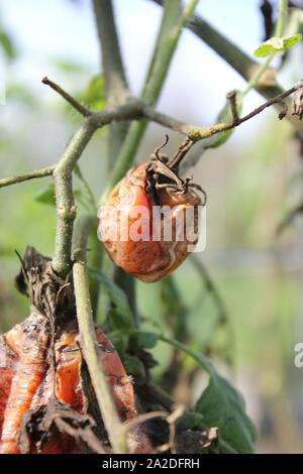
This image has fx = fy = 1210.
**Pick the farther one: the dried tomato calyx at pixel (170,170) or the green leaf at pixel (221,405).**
The green leaf.

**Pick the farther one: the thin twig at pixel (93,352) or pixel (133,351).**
Pixel (133,351).

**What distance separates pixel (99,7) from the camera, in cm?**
About 54 cm.

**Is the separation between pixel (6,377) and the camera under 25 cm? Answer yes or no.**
No.

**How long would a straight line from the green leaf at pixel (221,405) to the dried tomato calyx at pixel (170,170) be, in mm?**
About 119 mm.

